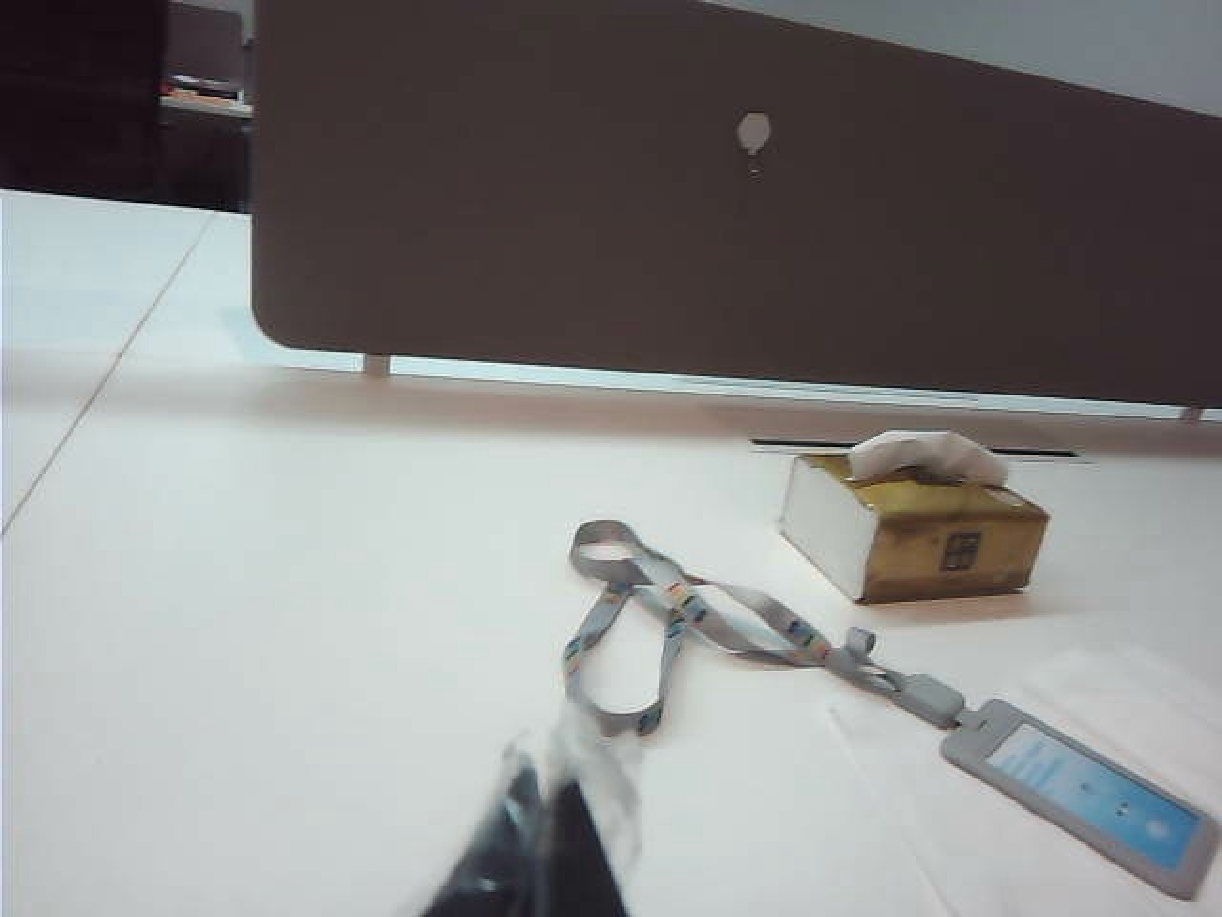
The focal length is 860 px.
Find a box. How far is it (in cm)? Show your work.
Location: (919, 539)
Edges: (781, 513), (1033, 567)
Size in the image = sqrt((1033 - 781)**2 + (567 - 513)**2) = 258 px
Real size ~ 16.8 cm
Distance = focal length * real size / size in the image = 860 * 16.8 / 258 = 56.0 cm
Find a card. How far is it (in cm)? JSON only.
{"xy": [1081, 797], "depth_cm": 39.1}
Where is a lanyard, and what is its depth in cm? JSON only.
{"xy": [669, 621], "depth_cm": 47.0}
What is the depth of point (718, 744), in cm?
39.1
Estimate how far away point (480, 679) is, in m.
0.41
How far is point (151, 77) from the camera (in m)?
2.53
